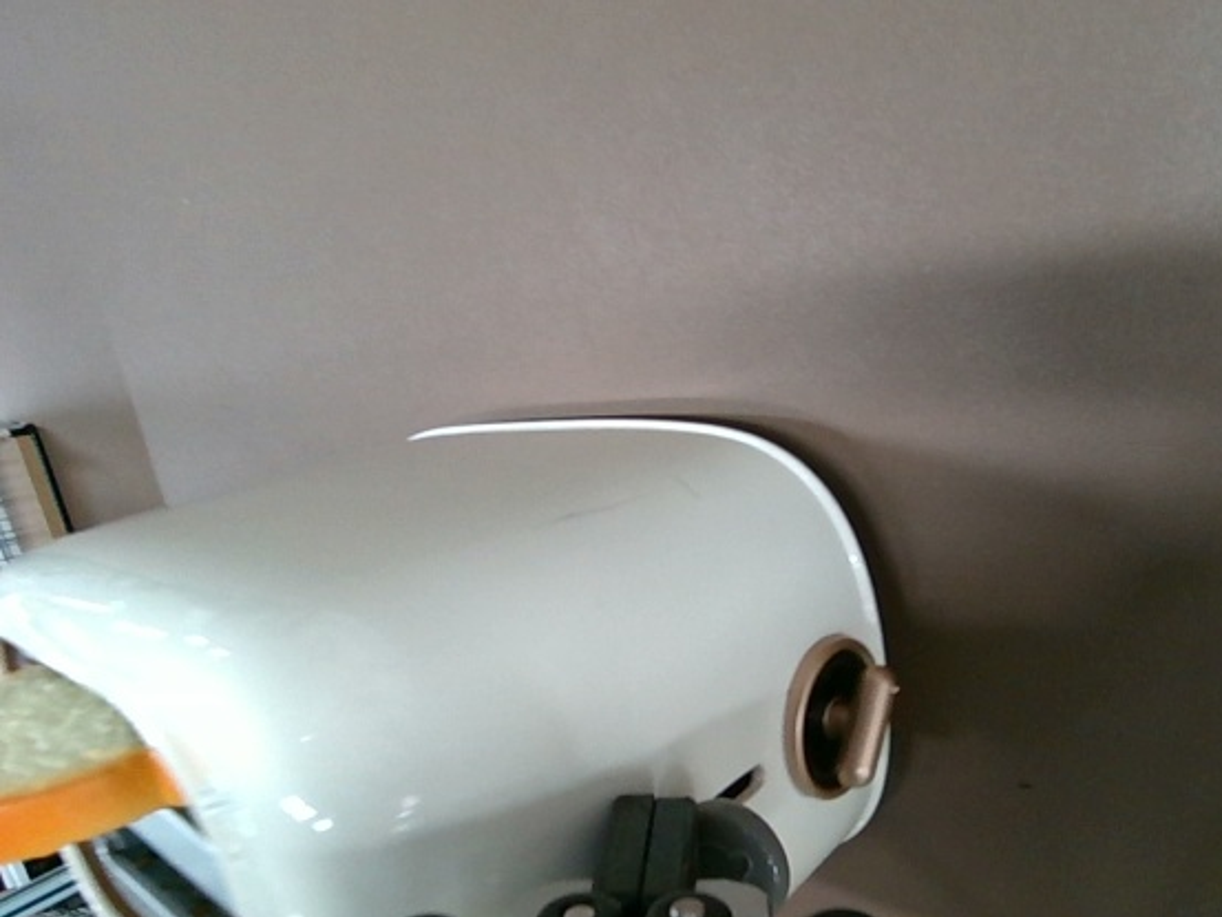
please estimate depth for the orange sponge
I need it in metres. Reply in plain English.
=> The orange sponge sits about 0.168 metres away.
